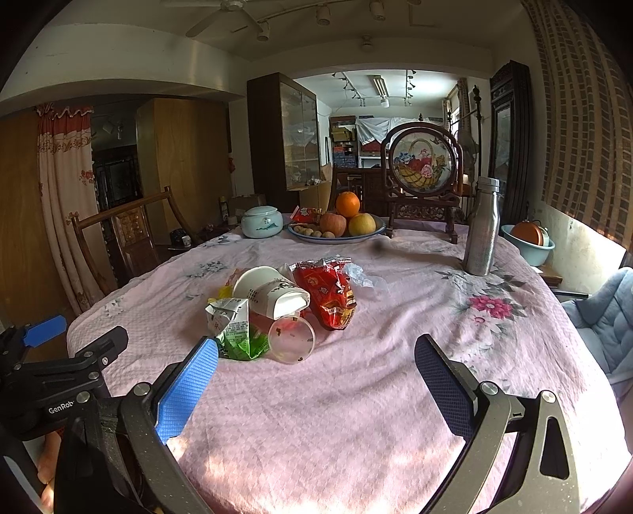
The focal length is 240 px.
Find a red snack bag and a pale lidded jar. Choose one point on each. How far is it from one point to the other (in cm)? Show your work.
Red snack bag: pixel (328, 292), depth ≈ 31.4 cm
Pale lidded jar: pixel (262, 221), depth ≈ 72.3 cm
Difference across the image ≈ 25.6 cm
Depth difference = 72.3 - 31.4 = 40.9 cm
Distance = √(difference across the image² + depth difference²) = √(25.6² + 40.9²) = 48.3 cm
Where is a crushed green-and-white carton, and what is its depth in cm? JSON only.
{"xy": [233, 330], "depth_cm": 27.2}
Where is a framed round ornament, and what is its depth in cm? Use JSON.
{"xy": [421, 174], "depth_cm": 64.1}
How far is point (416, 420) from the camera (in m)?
0.189
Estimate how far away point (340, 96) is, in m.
3.712
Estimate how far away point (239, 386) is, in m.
0.244
